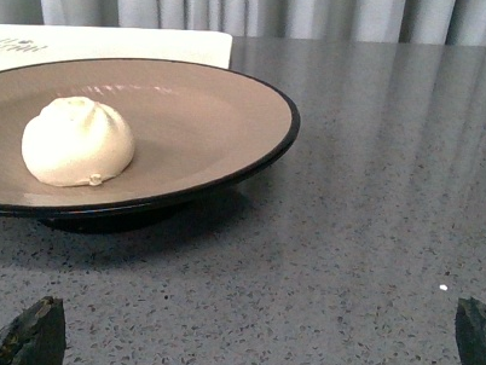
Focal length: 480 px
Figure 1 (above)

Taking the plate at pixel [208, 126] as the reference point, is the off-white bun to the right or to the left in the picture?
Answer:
left
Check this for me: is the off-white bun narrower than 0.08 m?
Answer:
yes
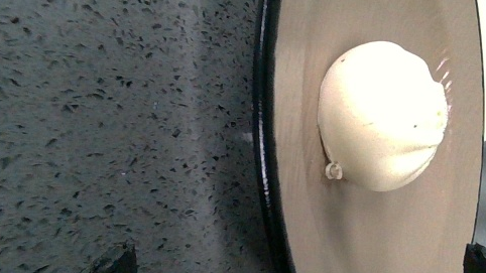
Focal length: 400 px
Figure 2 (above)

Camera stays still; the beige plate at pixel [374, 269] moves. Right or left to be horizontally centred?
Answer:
left
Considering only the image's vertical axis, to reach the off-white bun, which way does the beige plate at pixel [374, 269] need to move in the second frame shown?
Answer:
up
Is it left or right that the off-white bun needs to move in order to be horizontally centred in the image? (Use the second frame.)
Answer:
left
